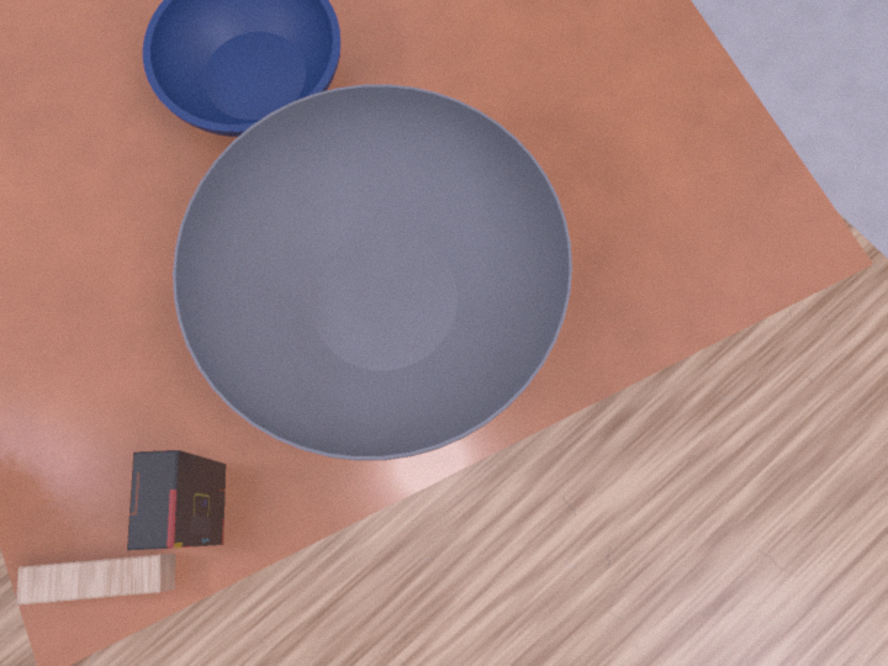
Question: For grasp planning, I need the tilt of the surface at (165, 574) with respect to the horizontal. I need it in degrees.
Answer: 89

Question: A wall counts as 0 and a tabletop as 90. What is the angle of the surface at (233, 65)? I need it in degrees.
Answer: 90

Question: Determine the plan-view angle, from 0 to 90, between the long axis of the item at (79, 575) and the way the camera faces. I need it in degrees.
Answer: 87

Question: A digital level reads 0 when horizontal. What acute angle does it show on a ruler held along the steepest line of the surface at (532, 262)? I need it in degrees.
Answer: 47

